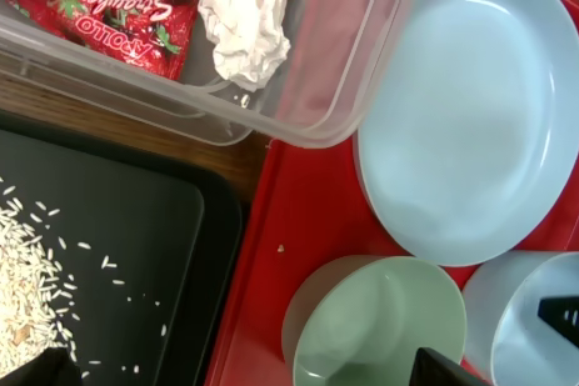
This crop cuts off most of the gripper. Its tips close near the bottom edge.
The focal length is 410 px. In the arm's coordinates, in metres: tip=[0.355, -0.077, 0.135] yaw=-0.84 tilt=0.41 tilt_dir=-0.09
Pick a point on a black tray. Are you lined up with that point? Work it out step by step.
Black tray: at (158, 214)
Where the gripper would land: (167, 241)
Error right in the image ~ -0.005 m
Error up in the image ~ 0.015 m
Image right, in the arm's axes = (cos(yaw), sin(yaw)) = (cos(-0.84), sin(-0.84)) = (0.667, -0.745)
Image up, in the arm's axes = (-sin(yaw), cos(yaw)) = (0.745, 0.667)
Move = error right * image right + error up * image up = -0.005 * (0.667, -0.745) + 0.015 * (0.745, 0.667) = (0.008, 0.014) m
New position = tip + move = (0.355, -0.077) + (0.008, 0.014) = (0.363, -0.063) m
Length of the move = sqrt(0.008**2 + 0.014**2) = 0.016 m
Lined up (within 0.02 m)? 0.016 < 0.02, so yes
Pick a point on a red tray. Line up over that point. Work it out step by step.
Red tray: at (270, 250)
Where the gripper would land: (167, 241)
Error right in the image ~ 0.062 m
Error up in the image ~ -0.010 m
Image right, in the arm's axes = (cos(yaw), sin(yaw)) = (cos(-0.84), sin(-0.84)) = (0.667, -0.745)
Image up, in the arm's axes = (-sin(yaw), cos(yaw)) = (0.745, 0.667)
Move = error right * image right + error up * image up = 0.062 * (0.667, -0.745) + (-0.010) * (0.745, 0.667) = (0.034, -0.053) m
New position = tip + move = (0.355, -0.077) + (0.034, -0.053) = (0.389, -0.130) m
Length of the move = sqrt(0.034**2 + (-0.053)**2) = 0.063 m
Lined up before moving (within 0.02 m)? 0.063 >= 0.02, so no
